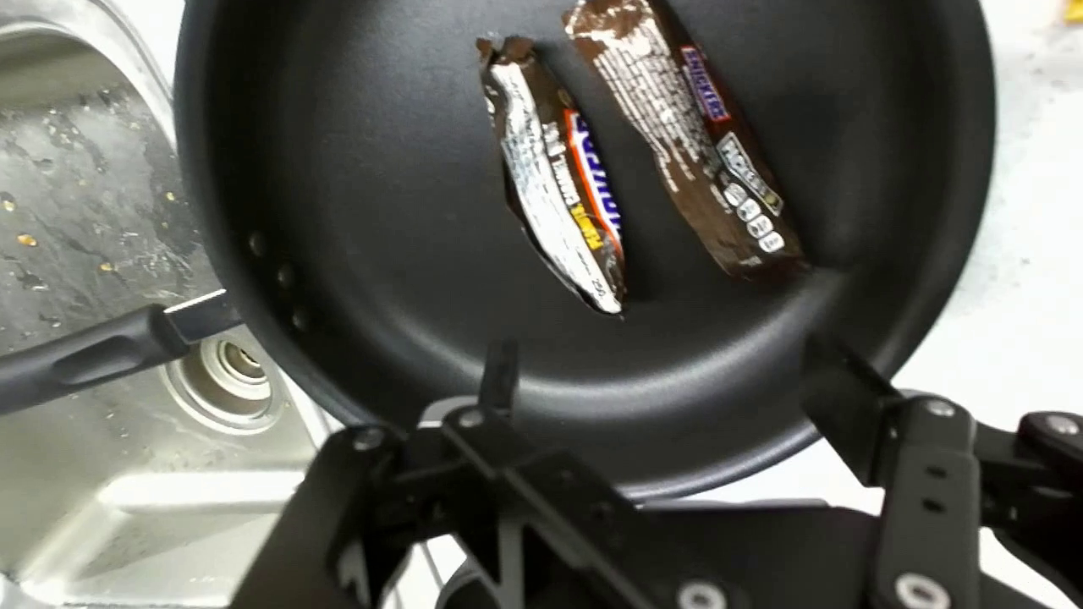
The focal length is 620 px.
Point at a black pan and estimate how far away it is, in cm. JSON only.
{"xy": [385, 273], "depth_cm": 29.7}
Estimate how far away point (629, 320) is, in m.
0.296
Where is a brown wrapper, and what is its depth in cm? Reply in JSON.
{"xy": [645, 56], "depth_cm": 21.5}
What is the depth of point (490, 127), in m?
0.263
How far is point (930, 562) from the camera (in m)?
0.074
